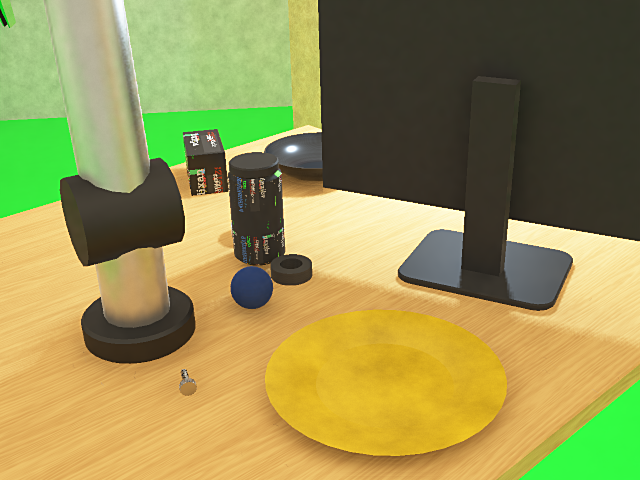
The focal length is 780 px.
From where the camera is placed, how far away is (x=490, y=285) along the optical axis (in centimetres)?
106.4

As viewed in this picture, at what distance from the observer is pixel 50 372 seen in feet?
3.048

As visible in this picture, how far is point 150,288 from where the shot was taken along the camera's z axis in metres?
0.936

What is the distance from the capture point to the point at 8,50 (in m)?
4.101

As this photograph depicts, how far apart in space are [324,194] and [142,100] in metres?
3.129

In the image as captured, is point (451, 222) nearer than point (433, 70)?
No

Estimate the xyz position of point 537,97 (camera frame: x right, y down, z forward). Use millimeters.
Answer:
(273, -179, 985)

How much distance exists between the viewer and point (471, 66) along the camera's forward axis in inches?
39.65

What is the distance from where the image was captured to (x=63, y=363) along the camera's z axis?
0.945 meters

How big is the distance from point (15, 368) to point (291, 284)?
0.373m

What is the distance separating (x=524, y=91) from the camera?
989 mm

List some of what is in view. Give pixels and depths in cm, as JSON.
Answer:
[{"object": "ball", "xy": [251, 287], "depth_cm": 101.1}, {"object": "jar", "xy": [256, 207], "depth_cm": 110.5}]

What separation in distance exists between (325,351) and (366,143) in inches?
13.14

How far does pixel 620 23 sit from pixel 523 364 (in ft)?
1.349

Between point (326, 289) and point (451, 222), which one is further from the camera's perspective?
point (451, 222)

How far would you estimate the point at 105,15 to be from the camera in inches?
32.00

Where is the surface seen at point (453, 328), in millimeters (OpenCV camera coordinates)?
(164, 108, 960)

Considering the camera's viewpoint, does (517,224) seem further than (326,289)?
Yes
